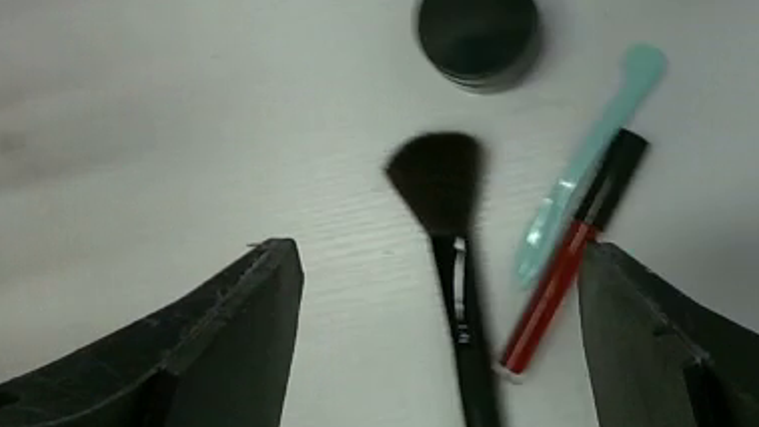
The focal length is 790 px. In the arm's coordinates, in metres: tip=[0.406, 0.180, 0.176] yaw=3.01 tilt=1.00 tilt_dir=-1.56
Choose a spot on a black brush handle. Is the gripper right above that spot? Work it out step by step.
Black brush handle: pixel (453, 253)
Spot straight below the gripper: (533, 254)
Gap right in the image ≈ -0.029 m
Gap up in the image ≈ 0.001 m
Image right, in the arm's axes = (cos(yaw), sin(yaw)) = (cos(3.01), sin(3.01)) = (-0.991, 0.131)
Image up, in the arm's axes = (-sin(yaw), cos(yaw)) = (-0.131, -0.991)
Move = gap right × image right + gap up × image up = -0.029 × (-0.991, 0.131) + 0.001 × (-0.131, -0.991) = (0.029, -0.005) m
New position = tip + move = (0.406, 0.180) + (0.029, -0.005) = (0.435, 0.175) m
Distance to move = √(0.029² + (-0.005)²) = 0.029 m
Lined up (within 0.02 m)? 0.029 ≥ 0.02, so no
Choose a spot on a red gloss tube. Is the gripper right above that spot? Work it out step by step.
Red gloss tube: pixel (627, 151)
Spot straight below the gripper: (533, 254)
Gap right in the image ≈ 0.037 m
Gap up in the image ≈ 0.038 m
Image right, in the arm's axes = (cos(yaw), sin(yaw)) = (cos(3.01), sin(3.01)) = (-0.991, 0.131)
Image up, in the arm's axes = (-sin(yaw), cos(yaw)) = (-0.131, -0.991)
Move = gap right × image right + gap up × image up = 0.037 × (-0.991, 0.131) + 0.038 × (-0.131, -0.991) = (-0.042, -0.033) m
New position = tip + move = (0.406, 0.180) + (-0.042, -0.033) = (0.364, 0.147) m
Distance to move = √((-0.042)² + (-0.033)²) = 0.053 m
Lined up (within 0.02 m)? 0.053 ≥ 0.02, so no
